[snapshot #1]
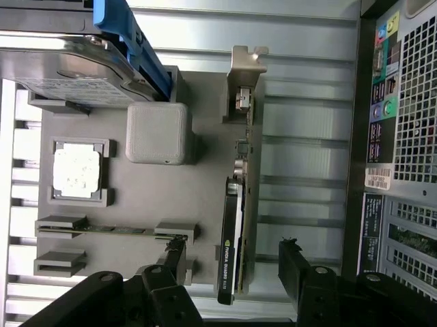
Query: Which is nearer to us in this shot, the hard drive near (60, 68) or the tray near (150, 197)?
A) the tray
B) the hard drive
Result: B) the hard drive
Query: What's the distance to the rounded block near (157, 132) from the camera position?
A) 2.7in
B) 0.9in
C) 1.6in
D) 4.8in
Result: D) 4.8in
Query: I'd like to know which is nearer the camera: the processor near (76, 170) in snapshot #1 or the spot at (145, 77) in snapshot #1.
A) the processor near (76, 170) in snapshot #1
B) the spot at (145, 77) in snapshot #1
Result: B) the spot at (145, 77) in snapshot #1
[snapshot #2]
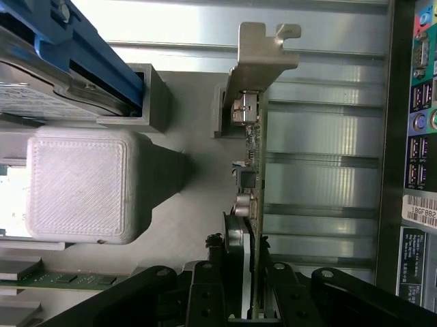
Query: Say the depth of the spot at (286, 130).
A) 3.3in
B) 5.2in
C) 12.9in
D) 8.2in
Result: D) 8.2in
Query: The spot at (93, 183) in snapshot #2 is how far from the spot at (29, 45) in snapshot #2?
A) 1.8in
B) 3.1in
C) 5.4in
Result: A) 1.8in
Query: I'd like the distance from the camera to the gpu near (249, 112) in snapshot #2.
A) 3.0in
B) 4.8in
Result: B) 4.8in
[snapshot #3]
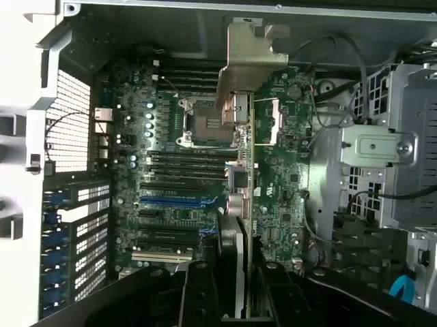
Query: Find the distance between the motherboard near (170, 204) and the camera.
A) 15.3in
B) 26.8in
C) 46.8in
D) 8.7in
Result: A) 15.3in
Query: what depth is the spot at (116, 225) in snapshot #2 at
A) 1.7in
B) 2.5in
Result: B) 2.5in
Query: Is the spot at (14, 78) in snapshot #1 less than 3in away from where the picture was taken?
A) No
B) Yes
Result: A) No
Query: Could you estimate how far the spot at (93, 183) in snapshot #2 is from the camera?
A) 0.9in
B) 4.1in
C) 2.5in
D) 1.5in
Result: C) 2.5in
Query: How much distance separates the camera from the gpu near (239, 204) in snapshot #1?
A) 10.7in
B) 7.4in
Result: B) 7.4in
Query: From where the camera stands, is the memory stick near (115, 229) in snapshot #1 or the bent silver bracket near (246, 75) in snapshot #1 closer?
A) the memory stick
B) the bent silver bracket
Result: B) the bent silver bracket
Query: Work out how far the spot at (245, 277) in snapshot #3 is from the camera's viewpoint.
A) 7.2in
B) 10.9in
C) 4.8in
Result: C) 4.8in
